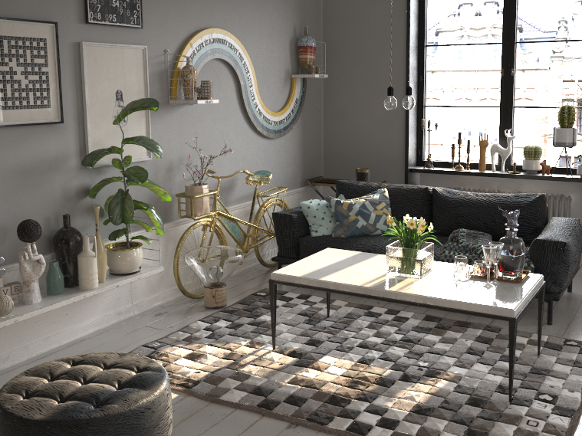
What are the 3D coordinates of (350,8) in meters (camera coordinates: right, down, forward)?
(0.60, -2.10, 6.66)

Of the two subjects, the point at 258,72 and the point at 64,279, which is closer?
the point at 64,279

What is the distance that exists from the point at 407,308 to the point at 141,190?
210 centimetres

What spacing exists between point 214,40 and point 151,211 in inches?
63.5

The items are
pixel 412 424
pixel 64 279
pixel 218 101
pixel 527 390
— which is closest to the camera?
pixel 412 424

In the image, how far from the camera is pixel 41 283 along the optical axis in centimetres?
422

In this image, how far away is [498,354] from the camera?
405cm

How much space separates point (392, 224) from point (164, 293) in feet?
6.75

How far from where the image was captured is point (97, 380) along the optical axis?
3.03 meters

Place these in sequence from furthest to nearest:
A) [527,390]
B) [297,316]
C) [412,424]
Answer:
[297,316] > [527,390] > [412,424]

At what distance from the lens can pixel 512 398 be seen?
3479mm

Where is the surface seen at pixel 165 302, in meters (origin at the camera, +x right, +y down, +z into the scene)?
(-0.94, 0.63, 5.18)

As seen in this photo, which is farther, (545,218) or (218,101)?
(218,101)

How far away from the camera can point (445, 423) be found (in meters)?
3.23

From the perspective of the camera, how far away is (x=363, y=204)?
17.9 ft

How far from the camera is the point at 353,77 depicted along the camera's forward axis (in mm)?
6772

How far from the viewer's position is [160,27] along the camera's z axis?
4882 millimetres

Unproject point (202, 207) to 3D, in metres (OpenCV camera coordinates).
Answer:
(-0.66, -0.08, 5.09)

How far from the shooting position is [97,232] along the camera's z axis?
14.1 feet

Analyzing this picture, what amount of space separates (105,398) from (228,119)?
3.23 metres

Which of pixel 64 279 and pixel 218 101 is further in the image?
pixel 218 101

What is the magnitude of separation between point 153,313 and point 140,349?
2.42 ft

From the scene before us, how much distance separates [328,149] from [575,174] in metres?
2.43
